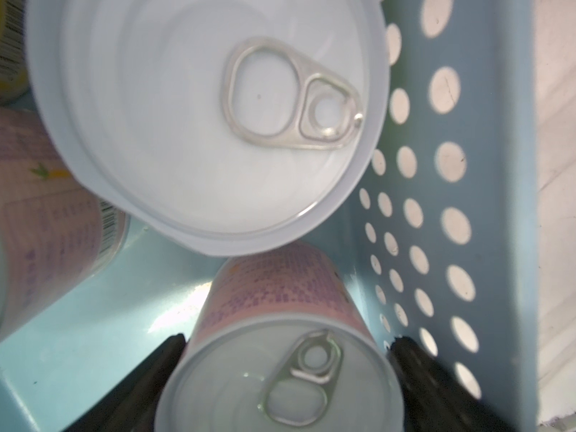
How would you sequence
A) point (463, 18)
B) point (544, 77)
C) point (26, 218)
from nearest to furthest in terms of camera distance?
point (463, 18), point (26, 218), point (544, 77)

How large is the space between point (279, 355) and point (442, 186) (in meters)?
0.061

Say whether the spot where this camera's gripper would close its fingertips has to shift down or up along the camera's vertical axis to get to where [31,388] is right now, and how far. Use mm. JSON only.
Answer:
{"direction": "down", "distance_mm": 35}

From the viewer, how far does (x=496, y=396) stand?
61mm

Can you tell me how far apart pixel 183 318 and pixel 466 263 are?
12.9cm

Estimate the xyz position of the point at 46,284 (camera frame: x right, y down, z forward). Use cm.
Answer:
(-7.2, 1.9, 7.4)

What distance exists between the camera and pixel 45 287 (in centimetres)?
7.4

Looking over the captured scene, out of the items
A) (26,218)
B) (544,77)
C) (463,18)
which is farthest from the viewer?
(544,77)

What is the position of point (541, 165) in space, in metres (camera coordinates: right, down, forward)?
(0.147, -0.028, 0.138)

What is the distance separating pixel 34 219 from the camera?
0.221ft

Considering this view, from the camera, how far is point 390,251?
9.5 cm

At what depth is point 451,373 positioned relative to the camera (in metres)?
0.077

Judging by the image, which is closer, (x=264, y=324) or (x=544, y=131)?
(x=264, y=324)

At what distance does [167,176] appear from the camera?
0.058 metres

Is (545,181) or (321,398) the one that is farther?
(545,181)

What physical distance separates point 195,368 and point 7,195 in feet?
0.208

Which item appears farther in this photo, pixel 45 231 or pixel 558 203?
pixel 558 203

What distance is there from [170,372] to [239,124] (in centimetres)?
8.2

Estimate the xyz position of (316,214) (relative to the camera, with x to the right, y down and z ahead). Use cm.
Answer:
(0.8, 0.0, 6.5)

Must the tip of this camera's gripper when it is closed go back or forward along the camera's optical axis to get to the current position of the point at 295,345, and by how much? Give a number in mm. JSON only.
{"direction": "back", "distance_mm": 26}

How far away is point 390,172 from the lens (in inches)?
3.15

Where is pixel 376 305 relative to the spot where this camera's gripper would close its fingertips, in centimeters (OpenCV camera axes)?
(4.3, -0.7, 2.8)

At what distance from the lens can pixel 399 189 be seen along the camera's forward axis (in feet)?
0.254

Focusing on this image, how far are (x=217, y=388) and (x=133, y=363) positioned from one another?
0.303 ft

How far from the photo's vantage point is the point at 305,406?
75 millimetres

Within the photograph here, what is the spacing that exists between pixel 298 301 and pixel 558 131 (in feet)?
0.579

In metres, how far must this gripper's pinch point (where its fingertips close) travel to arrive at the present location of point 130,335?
0.091
